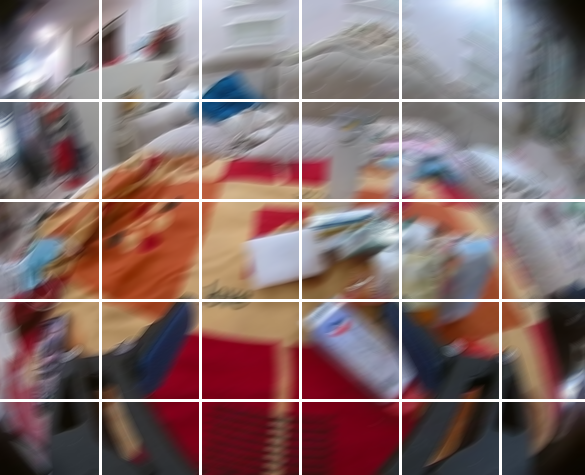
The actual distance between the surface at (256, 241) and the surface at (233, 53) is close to 1892 millimeters.
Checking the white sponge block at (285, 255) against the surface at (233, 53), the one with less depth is the white sponge block at (285, 255).
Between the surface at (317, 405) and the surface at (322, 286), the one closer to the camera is the surface at (317, 405).
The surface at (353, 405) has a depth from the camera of 162 millimeters.
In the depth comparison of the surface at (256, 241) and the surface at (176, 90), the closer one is the surface at (256, 241).
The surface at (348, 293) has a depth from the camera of 251 millimeters.
